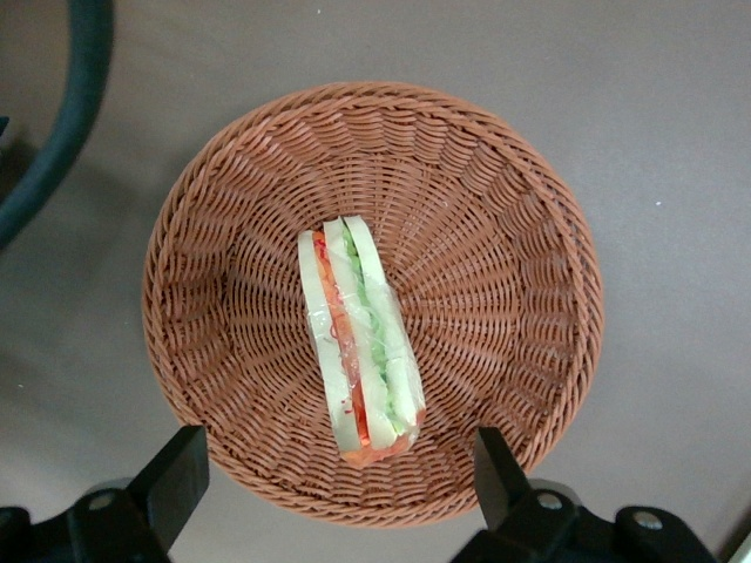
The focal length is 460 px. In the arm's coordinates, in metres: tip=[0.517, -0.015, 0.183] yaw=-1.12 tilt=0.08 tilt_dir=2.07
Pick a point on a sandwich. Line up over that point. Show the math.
Sandwich: pixel (364, 351)
Where the gripper would land: (365, 361)
Error right in the picture ≈ -0.001 m
Error up in the picture ≈ 0.004 m
Picture right, in the arm's axes = (cos(yaw), sin(yaw)) = (cos(-1.12), sin(-1.12)) = (0.436, -0.900)
Picture up, in the arm's axes = (-sin(yaw), cos(yaw)) = (0.900, 0.436)
Move = error right × picture right + error up × picture up = -0.001 × (0.436, -0.900) + 0.004 × (0.900, 0.436) = (0.003, 0.003) m
Target = tip + move = (0.517, -0.015) + (0.003, 0.003) = (0.520, -0.012) m
Distance to move = √(0.003² + 0.003²) = 0.004 m
Lined up before the move (within 0.02 m)? 0.004 < 0.02, so yes
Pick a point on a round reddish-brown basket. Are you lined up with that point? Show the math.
Round reddish-brown basket: pixel (481, 233)
Where the gripper would land: (365, 361)
Error right in the picture ≈ 0.072 m
Error up in the picture ≈ 0.062 m
Picture right, in the arm's axes = (cos(yaw), sin(yaw)) = (cos(-1.12), sin(-1.12)) = (0.436, -0.900)
Picture up, in the arm's axes = (-sin(yaw), cos(yaw)) = (0.900, 0.436)
Move = error right × picture right + error up × picture up = 0.072 × (0.436, -0.900) + 0.062 × (0.900, 0.436) = (0.087, -0.038) m
Target = tip + move = (0.517, -0.015) + (0.087, -0.038) = (0.604, -0.053) m
Distance to move = √(0.087² + (-0.038)²) = 0.095 m
Lined up (within 0.02 m)? 0.095 ≥ 0.02, so no
